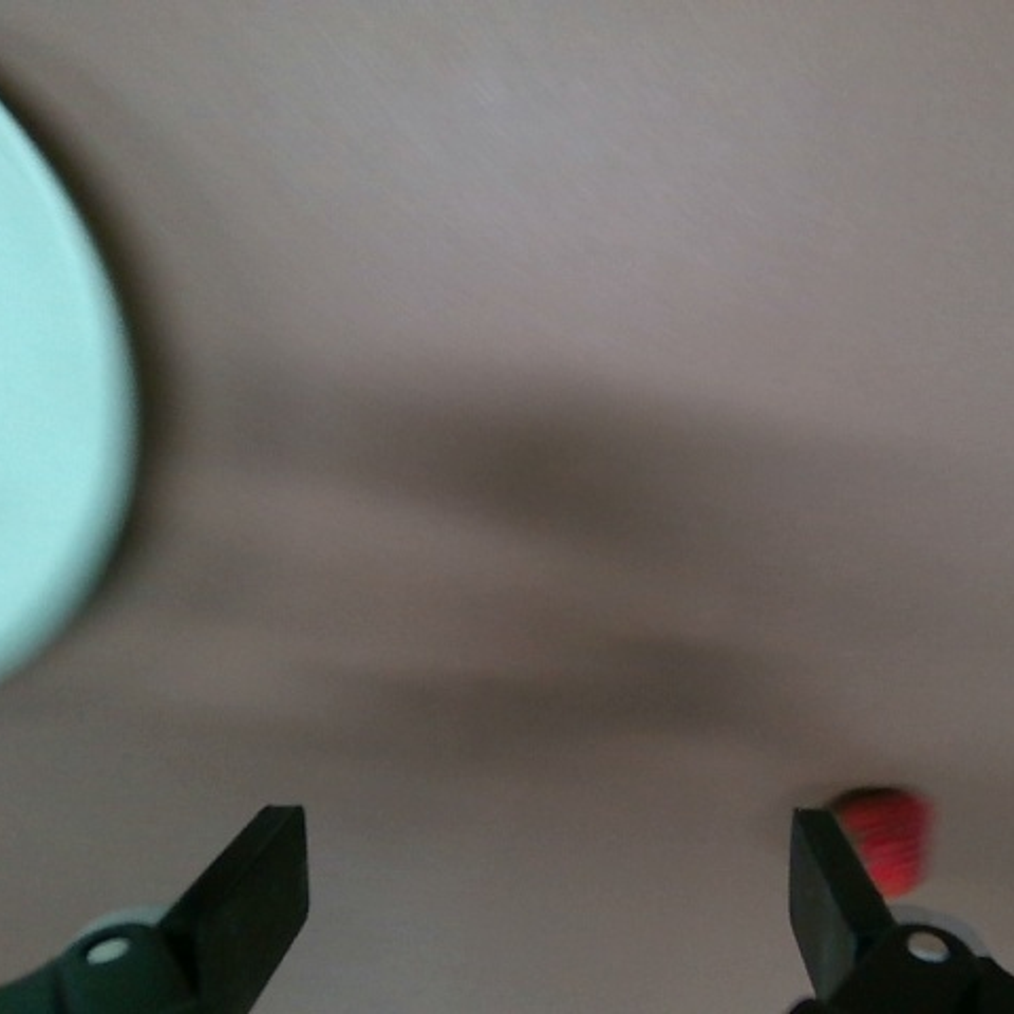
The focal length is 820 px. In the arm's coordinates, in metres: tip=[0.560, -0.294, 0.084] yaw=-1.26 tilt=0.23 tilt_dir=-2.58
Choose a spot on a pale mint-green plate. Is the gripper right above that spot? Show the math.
Pale mint-green plate: at (26, 360)
Spot straight below the gripper: (550, 632)
Error right in the picture ≈ -0.134 m
Error up in the picture ≈ 0.085 m
Picture right, in the arm's axes = (cos(yaw), sin(yaw)) = (cos(-1.26), sin(-1.26)) = (0.306, -0.952)
Picture up, in the arm's axes = (-sin(yaw), cos(yaw)) = (0.952, 0.306)
Move = error right × picture right + error up × picture up = -0.134 × (0.306, -0.952) + 0.085 × (0.952, 0.306) = (0.040, 0.154) m
New position = tip + move = (0.560, -0.294) + (0.040, 0.154) = (0.600, -0.140) m
Distance to move = √(0.040² + 0.154²) = 0.159 m
Lined up (within 0.02 m)? 0.159 ≥ 0.02, so no
